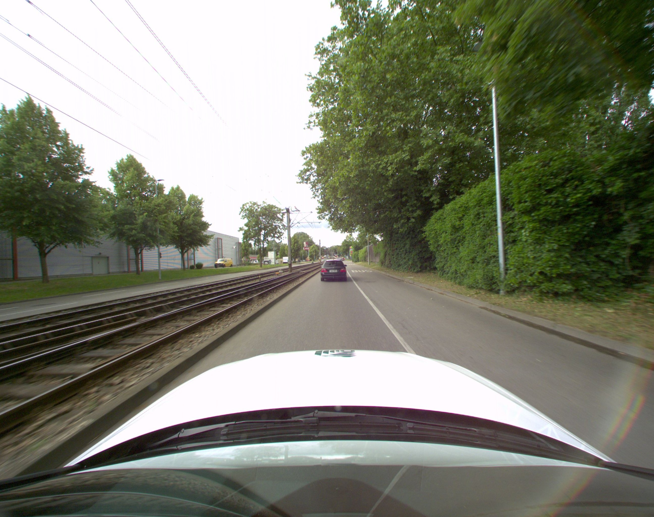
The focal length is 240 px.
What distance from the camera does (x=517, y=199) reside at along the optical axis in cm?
720

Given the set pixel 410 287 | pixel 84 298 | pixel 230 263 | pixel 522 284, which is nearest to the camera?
pixel 522 284

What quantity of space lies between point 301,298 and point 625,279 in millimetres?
9479

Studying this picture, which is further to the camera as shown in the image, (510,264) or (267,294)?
(267,294)

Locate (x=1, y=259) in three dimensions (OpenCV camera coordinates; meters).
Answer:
(-28.28, 0.23, 20.94)

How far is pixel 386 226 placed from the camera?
27.6m

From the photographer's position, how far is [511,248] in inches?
306

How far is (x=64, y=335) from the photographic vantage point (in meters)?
5.40

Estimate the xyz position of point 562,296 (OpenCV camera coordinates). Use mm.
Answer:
(6007, 1025, 6379)

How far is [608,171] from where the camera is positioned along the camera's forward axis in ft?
19.3

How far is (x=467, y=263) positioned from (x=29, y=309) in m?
18.9

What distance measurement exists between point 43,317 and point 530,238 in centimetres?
1447

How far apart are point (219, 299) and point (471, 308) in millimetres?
8823

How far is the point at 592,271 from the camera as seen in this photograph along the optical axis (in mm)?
6419

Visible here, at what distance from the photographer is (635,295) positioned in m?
5.82

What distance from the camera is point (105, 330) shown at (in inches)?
218

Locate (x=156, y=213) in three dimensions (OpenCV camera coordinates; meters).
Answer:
(-18.90, -4.62, 26.45)

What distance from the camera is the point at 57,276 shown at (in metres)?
25.7

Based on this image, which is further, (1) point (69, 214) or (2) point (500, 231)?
(1) point (69, 214)

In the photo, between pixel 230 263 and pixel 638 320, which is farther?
pixel 230 263

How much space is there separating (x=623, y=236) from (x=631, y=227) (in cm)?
25

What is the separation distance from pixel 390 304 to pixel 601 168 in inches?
245

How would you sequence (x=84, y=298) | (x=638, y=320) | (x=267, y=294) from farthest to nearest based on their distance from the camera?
1. (x=84, y=298)
2. (x=267, y=294)
3. (x=638, y=320)
